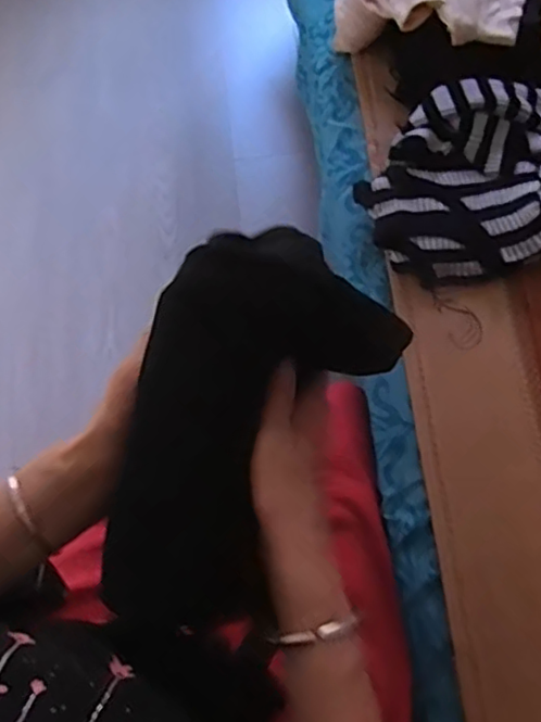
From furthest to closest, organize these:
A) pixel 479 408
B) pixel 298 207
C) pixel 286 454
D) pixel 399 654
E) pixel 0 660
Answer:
pixel 298 207
pixel 479 408
pixel 399 654
pixel 286 454
pixel 0 660

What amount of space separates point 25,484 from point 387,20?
0.604m

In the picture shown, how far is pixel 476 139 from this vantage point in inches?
25.87

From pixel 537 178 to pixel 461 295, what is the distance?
0.136 metres

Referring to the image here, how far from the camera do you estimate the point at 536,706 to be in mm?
539

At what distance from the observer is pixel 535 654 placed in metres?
0.549

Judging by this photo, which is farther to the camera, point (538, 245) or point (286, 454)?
point (538, 245)

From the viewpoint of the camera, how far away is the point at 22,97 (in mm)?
1494

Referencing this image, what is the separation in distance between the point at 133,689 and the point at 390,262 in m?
0.470

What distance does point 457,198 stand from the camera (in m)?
0.657

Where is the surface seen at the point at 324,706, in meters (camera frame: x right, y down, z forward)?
(0.028, 0.177, 0.341)

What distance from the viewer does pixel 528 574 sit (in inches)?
22.34

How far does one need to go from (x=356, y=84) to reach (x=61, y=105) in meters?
0.956

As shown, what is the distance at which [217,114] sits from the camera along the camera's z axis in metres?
1.436

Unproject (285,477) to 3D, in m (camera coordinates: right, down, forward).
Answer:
(0.009, 0.066, 0.378)

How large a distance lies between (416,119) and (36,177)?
107.6 centimetres

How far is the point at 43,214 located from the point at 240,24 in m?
0.595

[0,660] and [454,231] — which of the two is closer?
[0,660]

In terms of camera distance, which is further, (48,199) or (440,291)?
(48,199)

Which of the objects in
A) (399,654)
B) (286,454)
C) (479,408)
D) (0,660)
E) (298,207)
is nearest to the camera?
(0,660)

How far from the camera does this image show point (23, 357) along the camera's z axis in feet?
4.585

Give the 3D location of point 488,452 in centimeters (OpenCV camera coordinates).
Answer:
(20.4, 8.5, 61.5)

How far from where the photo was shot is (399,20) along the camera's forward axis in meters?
0.680
